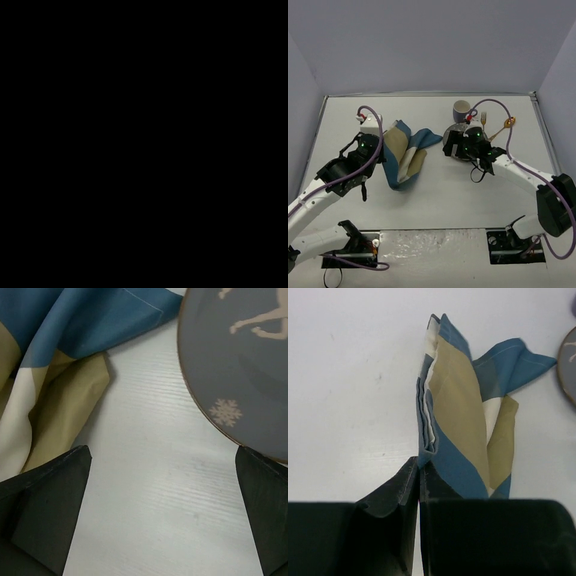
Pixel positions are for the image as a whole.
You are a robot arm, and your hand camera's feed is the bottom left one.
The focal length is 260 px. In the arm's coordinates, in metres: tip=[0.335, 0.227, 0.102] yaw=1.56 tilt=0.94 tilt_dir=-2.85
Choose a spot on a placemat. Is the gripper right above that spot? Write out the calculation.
Placemat: pixel (30, 356)
Spot straight below the gripper: (206, 439)
Offset right in the picture ~ -0.150 m
Offset up in the picture ~ 0.078 m
Picture right, in the arm's axes = (cos(yaw), sin(yaw)) = (cos(1.56), sin(1.56)) = (0.011, 1.000)
Picture up, in the arm's axes = (-sin(yaw), cos(yaw)) = (-1.000, 0.011)
Move = offset right * picture right + offset up * picture up = -0.150 * (0.011, 1.000) + 0.078 * (-1.000, 0.011) = (-0.080, -0.149) m
New position = tip + move = (0.335, 0.227) + (-0.080, -0.149) = (0.255, 0.078) m
Distance to move = sqrt((-0.080)**2 + (-0.149)**2) = 0.169 m
Lined up (within 0.02 m)? 0.169 >= 0.02, so no
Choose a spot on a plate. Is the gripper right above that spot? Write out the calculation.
Plate: pixel (284, 376)
Spot straight below the gripper: (206, 439)
Offset right in the picture ~ 0.066 m
Offset up in the picture ~ 0.053 m
Picture right, in the arm's axes = (cos(yaw), sin(yaw)) = (cos(1.56), sin(1.56)) = (0.011, 1.000)
Picture up, in the arm's axes = (-sin(yaw), cos(yaw)) = (-1.000, 0.011)
Move = offset right * picture right + offset up * picture up = 0.066 * (0.011, 1.000) + 0.053 * (-1.000, 0.011) = (-0.052, 0.067) m
New position = tip + move = (0.335, 0.227) + (-0.052, 0.067) = (0.283, 0.294) m
Distance to move = sqrt((-0.052)**2 + 0.067**2) = 0.085 m
Lined up (within 0.02 m)? 0.085 >= 0.02, so no
